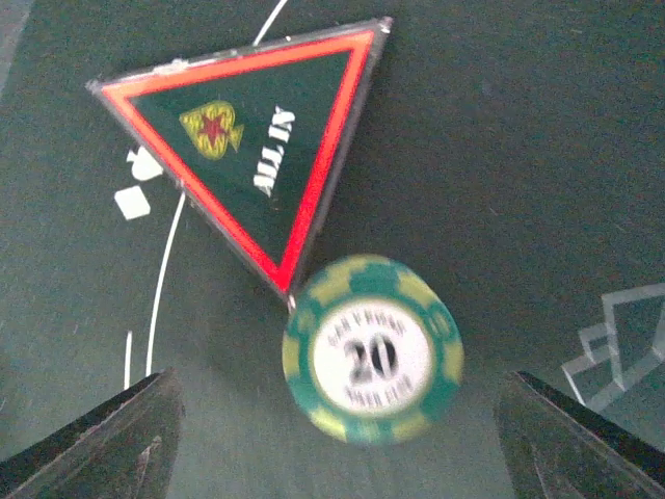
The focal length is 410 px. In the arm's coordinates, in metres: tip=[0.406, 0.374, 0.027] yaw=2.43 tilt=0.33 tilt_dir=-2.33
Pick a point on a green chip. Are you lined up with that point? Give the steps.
Green chip: pixel (372, 352)
Going straight down, the gripper lands at: (340, 392)
Error right in the image ≈ 0.006 m
Error up in the image ≈ 0.011 m
Image right, in the arm's axes = (cos(yaw), sin(yaw)) = (cos(2.43), sin(2.43)) = (-0.757, 0.653)
Image up, in the arm's axes = (-sin(yaw), cos(yaw)) = (-0.653, -0.757)
Move = error right * image right + error up * image up = 0.006 * (-0.757, 0.653) + 0.011 * (-0.653, -0.757) = (-0.012, -0.004) m
Goal = tip + move = (0.406, 0.374) + (-0.012, -0.004) = (0.394, 0.370) m
Length of the move = sqrt((-0.012)^2 + (-0.004)^2) = 0.013 m
Lined up (within 0.02 m)? 0.013 < 0.02, so yes
